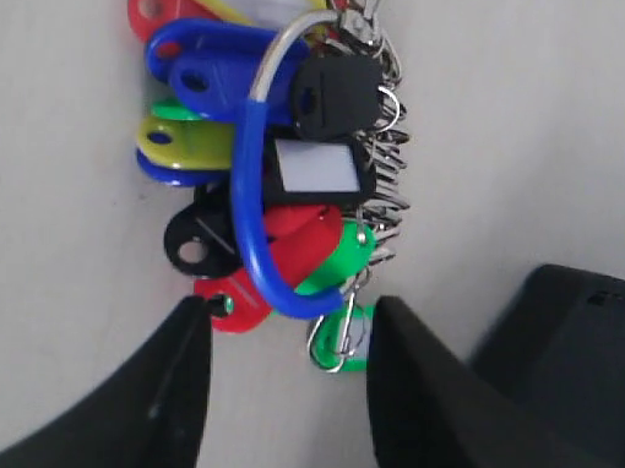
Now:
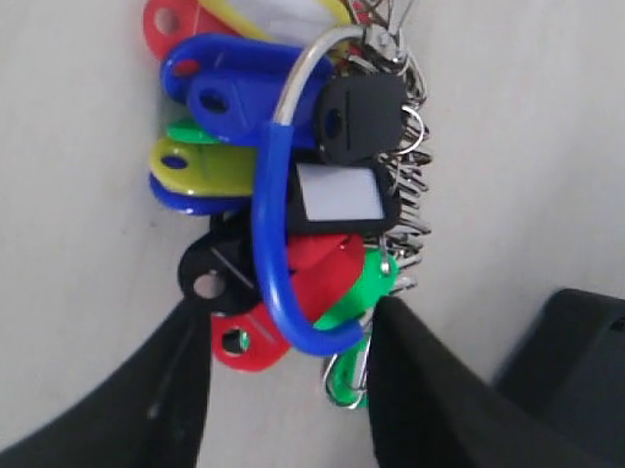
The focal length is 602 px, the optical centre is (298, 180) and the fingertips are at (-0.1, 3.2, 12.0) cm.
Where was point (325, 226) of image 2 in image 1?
[302, 197]
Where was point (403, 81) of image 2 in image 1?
[380, 63]
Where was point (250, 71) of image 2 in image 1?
[229, 53]
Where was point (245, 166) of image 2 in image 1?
[225, 141]
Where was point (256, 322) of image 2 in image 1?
[239, 286]
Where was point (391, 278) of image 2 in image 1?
[369, 248]
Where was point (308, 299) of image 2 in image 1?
[288, 265]
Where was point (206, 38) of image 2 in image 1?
[187, 22]
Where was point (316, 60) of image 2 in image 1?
[291, 42]
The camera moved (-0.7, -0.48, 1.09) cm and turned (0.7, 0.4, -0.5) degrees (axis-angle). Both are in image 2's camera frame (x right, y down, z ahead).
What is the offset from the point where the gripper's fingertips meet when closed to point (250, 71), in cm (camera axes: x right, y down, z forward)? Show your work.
In image 1: (229, 53)
Lens distortion: small
Without the rotation = (229, 53) rotated by (-0.7, -0.4, 0.5) degrees = (226, 60)
Parallax in x = 226 - 250 = -24 px
Pixels from centre = 226 - 298 = -72 px
Depth = (focal length * move right - pixels from centre * move ahead) / parallax = (602 * (-0.7) - (-72) * 1.09) / (-24) = (-421.4 - (-78.48)) / (-24) = -342.92 / (-24) = 14.3 cm
Right of the camera = (x - centre x) * depth / focal length = (250 - 298) * 14.3 / 602 = -1.1 cm
Down from the camera = (y - centre y) * depth / focal length = (71 - 180) * 14.3 / 602 = -2.6 cm
Offset = (right, down, depth) - fingertips = (-1.1, -2.6, 14.3) - (-0.1, 3.2, 12.0) = (-1.0, -5.8, 2.3) cm
Is that point where the fingertips would close? no
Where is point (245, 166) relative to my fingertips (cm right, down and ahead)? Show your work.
In image 1: (225, 141)
Lens distortion: small
Without the rotation = (225, 141) rotated by (-0.7, -0.4, 0.5) degrees = (221, 148)
Parallax in x = 221 - 245 = -24 px
Pixels from centre = 221 - 298 = -77 px
Depth = (focal length * move right - pixels from centre * move ahead) / parallax = (602 * (-0.7) - (-77) * 1.09) / (-24) = (-421.4 - (-83.93)) / (-24) = -337.47 / (-24) = 14.1 cm
Right of the camera = (x - centre x) * depth / focal length = (245 - 298) * 14.1 / 602 = -1.2 cm
Down from the camera = (y - centre y) * depth / focal length = (166 - 180) * 14.1 / 602 = -0.3 cm
Offset = (right, down, depth) - fingertips = (-1.2, -0.3, 14.1) - (-0.1, 3.2, 12.0) = (-1.1, -3.5, 2.1) cm
Is that point where the fingertips would close? no
